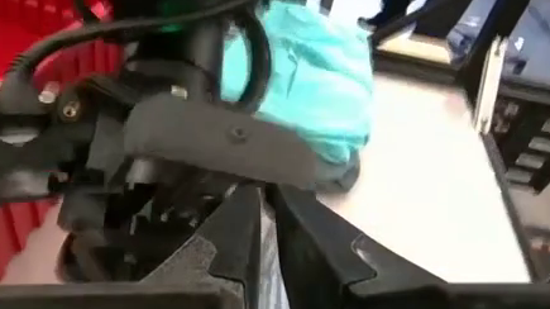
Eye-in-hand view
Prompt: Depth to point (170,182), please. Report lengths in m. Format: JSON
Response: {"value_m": 0.139}

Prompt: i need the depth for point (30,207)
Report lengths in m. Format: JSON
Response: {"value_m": 0.382}

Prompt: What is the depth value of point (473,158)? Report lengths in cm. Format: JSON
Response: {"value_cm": 64.0}

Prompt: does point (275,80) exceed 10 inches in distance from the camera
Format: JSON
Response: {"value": true}

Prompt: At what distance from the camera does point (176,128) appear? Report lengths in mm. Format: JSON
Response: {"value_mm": 129}

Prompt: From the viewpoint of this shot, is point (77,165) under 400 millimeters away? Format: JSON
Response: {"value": true}

